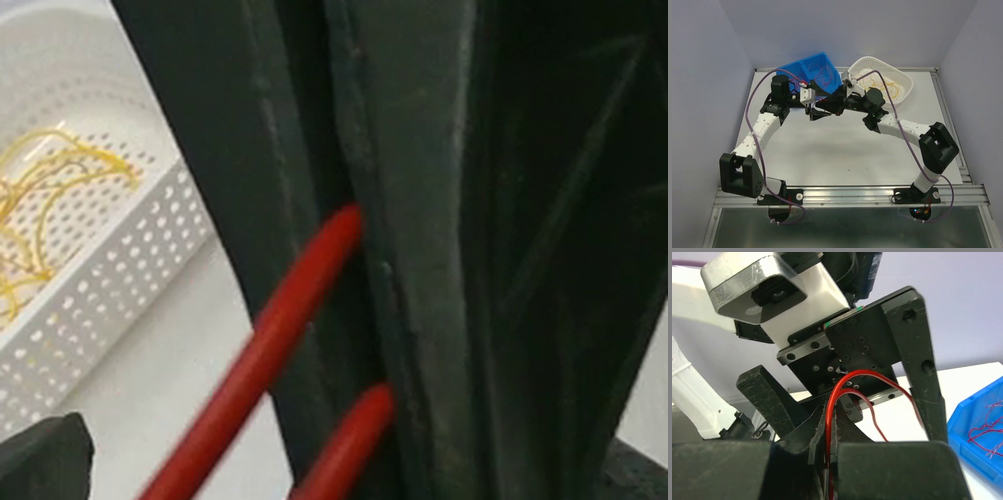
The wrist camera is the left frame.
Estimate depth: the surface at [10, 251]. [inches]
24.0 in
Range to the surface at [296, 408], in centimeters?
7.7 cm
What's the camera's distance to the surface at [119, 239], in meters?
0.481 m
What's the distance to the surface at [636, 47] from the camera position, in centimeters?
10.7 cm
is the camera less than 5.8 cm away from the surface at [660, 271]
No
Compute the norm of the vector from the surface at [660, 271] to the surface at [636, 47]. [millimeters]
27 mm
